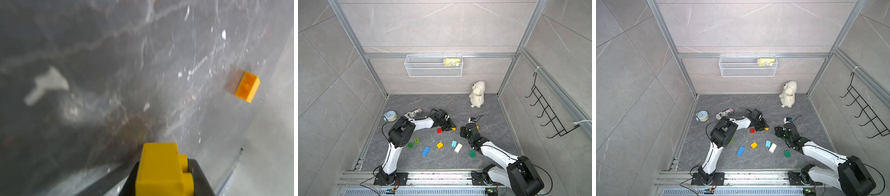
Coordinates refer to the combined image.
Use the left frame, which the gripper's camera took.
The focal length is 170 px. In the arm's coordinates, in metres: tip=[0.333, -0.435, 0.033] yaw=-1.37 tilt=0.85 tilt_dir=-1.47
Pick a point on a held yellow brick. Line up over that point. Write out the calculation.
Held yellow brick: pixel (163, 187)
Going straight down, the gripper lands at: (148, 155)
Gap right in the picture ≈ -0.017 m, after correcting for the viewing angle (in raw pixels, the point is right of the landing spot)
Gap up in the picture ≈ 0.027 m, after correcting for the viewing angle (in raw pixels, the point is below the landing spot)
Picture right, in the arm's axes = (cos(yaw), sin(yaw)) = (cos(-1.37), sin(-1.37)) = (0.199, -0.980)
Picture up, in the arm's axes = (-sin(yaw), cos(yaw)) = (0.980, 0.199)
Move = gap right × picture right + gap up × picture up = -0.017 × (0.199, -0.980) + 0.027 × (0.980, 0.199) = (0.023, 0.022) m
Goal = tip + move = (0.333, -0.435) + (0.023, 0.022) = (0.356, -0.413) m
Distance to move = √(0.023² + 0.022²) = 0.032 m
Lined up before the move (within 0.02 m)? 0.032 ≥ 0.02, so no
